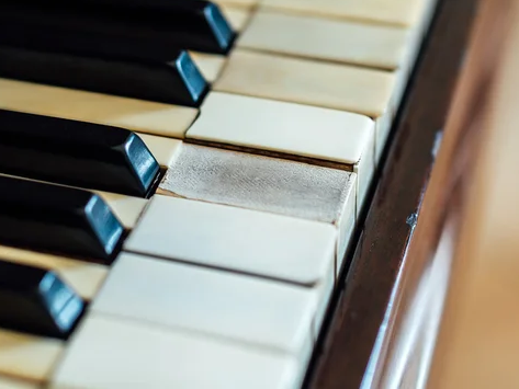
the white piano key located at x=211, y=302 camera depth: 28 cm
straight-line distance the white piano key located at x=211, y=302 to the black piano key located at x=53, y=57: 10 cm
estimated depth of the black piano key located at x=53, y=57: 34 cm
